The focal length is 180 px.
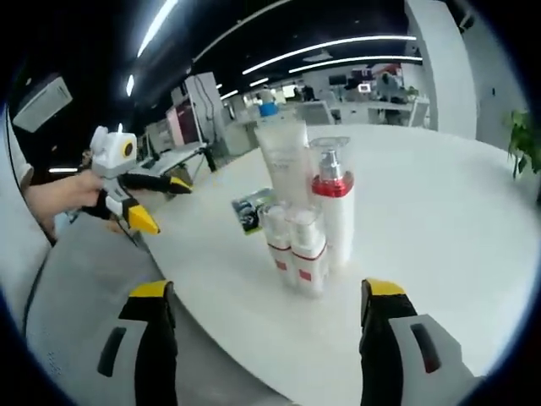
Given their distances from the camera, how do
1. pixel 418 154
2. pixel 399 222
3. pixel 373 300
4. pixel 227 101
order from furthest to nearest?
pixel 227 101 > pixel 418 154 > pixel 399 222 > pixel 373 300

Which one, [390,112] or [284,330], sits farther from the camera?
[390,112]

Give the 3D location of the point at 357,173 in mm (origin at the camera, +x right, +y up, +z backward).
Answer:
(236, 80, -428)

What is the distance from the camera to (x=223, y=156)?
12.447 ft

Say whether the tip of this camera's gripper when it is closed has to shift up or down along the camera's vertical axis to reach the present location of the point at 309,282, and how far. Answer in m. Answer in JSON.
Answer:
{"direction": "down", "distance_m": 0.028}

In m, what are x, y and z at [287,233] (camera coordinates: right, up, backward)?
(0.019, -0.027, -0.164)

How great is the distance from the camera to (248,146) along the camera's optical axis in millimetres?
3621

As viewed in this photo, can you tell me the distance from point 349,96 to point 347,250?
4573 mm

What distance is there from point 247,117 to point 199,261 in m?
3.447

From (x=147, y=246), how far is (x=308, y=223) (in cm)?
45.7

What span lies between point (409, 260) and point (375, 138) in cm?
66.0

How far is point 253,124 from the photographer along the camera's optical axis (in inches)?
125.40

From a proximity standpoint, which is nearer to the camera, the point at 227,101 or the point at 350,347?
the point at 350,347

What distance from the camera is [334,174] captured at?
0.157 m

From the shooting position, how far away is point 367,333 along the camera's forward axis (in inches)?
2.12

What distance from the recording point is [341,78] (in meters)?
3.348

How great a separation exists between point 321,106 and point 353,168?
1.654 meters

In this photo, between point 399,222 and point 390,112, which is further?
point 390,112

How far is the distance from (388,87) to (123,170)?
4710 millimetres

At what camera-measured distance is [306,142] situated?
0.166m

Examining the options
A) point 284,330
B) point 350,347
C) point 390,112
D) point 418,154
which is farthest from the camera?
point 390,112

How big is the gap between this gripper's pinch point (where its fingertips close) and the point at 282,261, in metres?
0.058

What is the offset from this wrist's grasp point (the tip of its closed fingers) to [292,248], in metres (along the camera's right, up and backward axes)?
(0.012, 0.014, -0.036)

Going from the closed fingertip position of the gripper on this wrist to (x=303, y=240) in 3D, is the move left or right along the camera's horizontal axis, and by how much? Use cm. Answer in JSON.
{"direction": "right", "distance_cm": 1.9}

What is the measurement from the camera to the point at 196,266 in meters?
0.298

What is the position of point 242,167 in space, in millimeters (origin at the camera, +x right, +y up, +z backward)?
(-105, 153, -725)

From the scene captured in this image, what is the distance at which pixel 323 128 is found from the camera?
1037 millimetres
